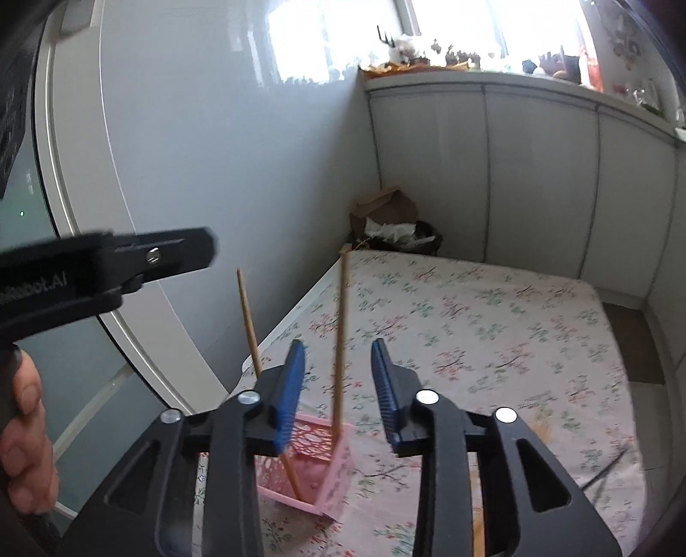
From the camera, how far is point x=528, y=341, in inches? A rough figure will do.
12 in
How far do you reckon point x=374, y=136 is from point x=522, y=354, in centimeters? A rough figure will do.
84 cm
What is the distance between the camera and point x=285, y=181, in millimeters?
555 mm
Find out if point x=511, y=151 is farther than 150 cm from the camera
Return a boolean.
False
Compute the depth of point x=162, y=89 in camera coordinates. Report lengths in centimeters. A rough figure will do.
26 cm
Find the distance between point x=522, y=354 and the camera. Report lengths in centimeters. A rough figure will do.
30 cm
